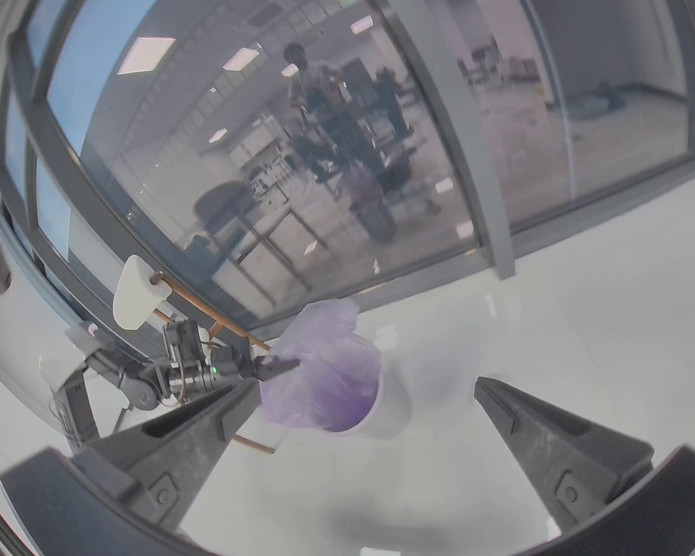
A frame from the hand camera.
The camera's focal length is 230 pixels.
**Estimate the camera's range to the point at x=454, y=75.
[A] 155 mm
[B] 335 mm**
B

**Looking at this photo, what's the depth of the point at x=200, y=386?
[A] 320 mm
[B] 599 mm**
A

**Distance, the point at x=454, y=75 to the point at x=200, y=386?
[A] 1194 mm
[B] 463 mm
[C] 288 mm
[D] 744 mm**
D

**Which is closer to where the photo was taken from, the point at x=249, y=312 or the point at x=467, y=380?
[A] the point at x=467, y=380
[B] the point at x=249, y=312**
A

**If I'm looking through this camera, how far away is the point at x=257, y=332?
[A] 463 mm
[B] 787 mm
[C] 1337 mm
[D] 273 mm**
C

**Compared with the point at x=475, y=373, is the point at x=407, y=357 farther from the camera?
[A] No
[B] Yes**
B

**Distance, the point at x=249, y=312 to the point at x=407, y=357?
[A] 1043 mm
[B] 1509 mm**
A

